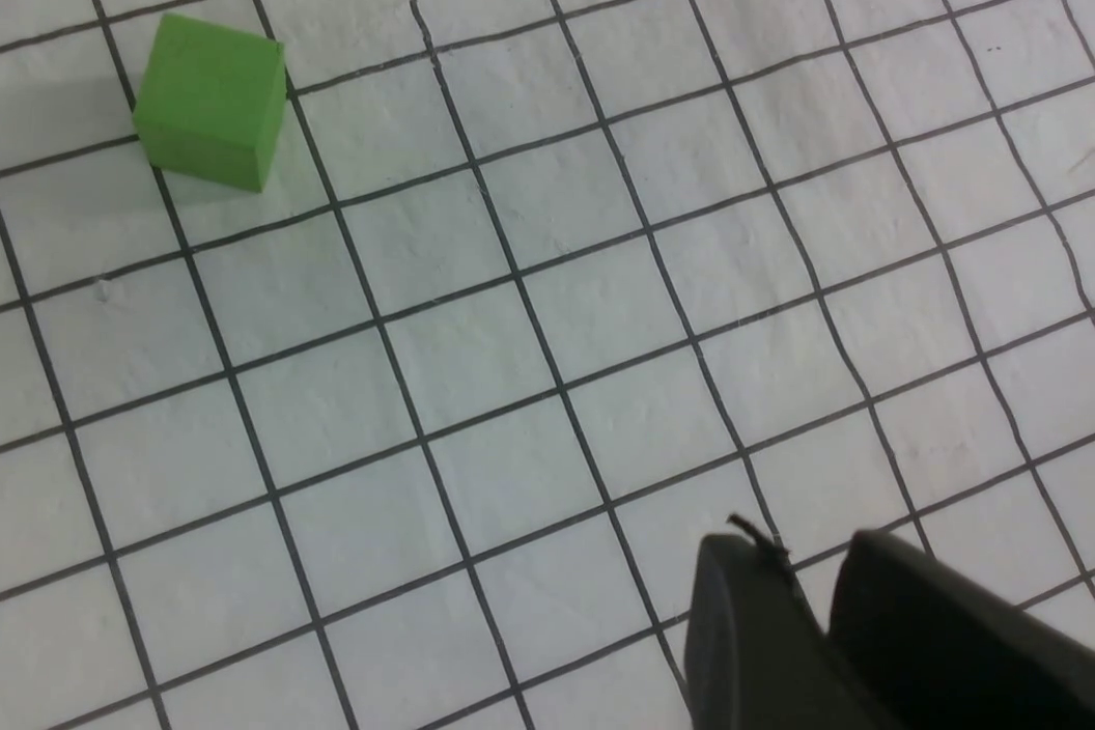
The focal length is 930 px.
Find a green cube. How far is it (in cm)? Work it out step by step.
Position in the image: (212, 100)
Edge pixels: (192, 176), (230, 27)
Size in pixels = √((230 − 192)² + (176 − 27)²) = 154 px
Real size ≈ 4.6 cm
Distance = focal length × real size ÷ size in pixels = 930 × 4.6 ÷ 154 = 27.8 cm
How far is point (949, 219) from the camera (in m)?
0.339
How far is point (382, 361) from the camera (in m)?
0.297
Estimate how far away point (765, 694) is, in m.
0.085
